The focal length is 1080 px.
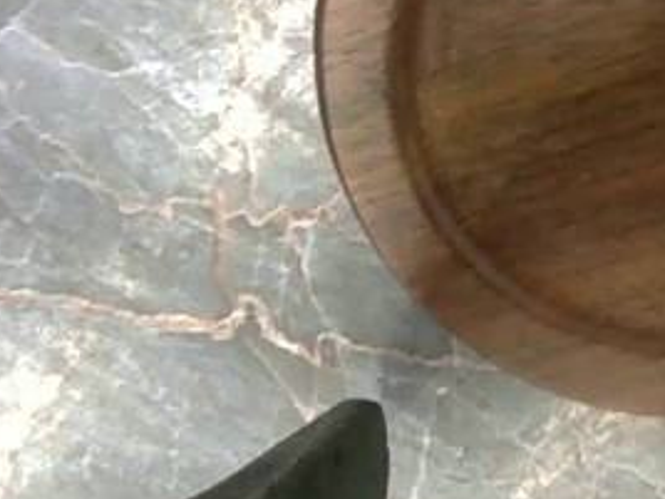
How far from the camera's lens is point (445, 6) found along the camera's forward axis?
0.13m

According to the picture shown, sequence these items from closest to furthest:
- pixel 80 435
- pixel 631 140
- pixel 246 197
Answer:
pixel 631 140 → pixel 246 197 → pixel 80 435

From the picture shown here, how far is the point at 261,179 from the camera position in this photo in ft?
0.49

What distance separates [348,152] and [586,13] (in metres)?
0.03

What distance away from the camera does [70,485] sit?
7.11 inches

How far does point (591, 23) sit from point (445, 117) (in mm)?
22

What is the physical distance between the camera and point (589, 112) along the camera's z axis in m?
0.13

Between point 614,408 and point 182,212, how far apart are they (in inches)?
2.52

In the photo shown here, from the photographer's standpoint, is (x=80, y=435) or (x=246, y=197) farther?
(x=80, y=435)

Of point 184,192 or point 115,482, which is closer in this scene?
point 184,192

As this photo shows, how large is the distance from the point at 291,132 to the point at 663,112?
4.8 cm

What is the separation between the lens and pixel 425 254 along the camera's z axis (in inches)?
5.54

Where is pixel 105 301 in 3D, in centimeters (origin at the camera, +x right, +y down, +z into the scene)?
(-3.0, 0.8, 16.4)

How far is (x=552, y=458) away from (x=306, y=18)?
0.230 ft

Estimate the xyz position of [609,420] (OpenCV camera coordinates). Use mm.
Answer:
(39, 25, 150)

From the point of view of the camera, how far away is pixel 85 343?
0.17 m

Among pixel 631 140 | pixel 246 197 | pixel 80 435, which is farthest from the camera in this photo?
pixel 80 435

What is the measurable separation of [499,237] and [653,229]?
2.0 cm

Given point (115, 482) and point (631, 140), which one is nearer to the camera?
point (631, 140)

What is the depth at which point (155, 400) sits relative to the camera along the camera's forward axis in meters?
0.17

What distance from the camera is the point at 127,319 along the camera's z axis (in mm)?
165

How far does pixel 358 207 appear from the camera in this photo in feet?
0.46

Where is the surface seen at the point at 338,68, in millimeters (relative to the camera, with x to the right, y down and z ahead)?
(1, -22, 133)
